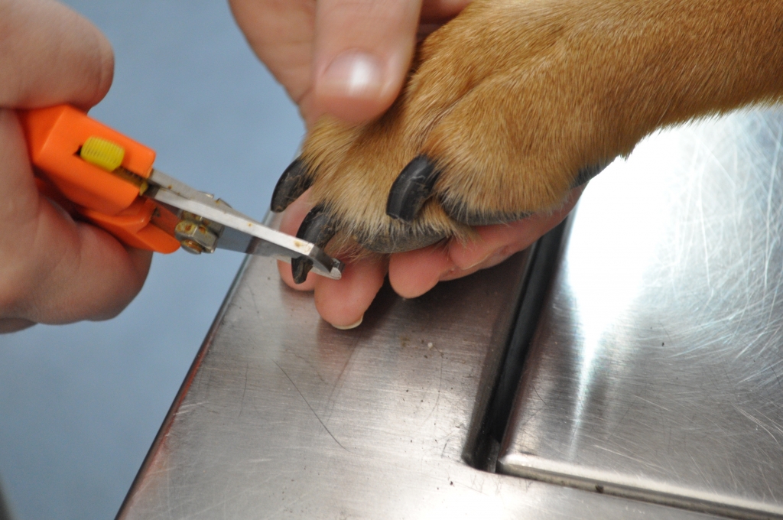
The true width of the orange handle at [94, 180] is 0.8 inches.
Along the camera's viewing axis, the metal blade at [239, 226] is 8.8 inches out.
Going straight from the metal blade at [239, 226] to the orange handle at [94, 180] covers 1.4 inches.
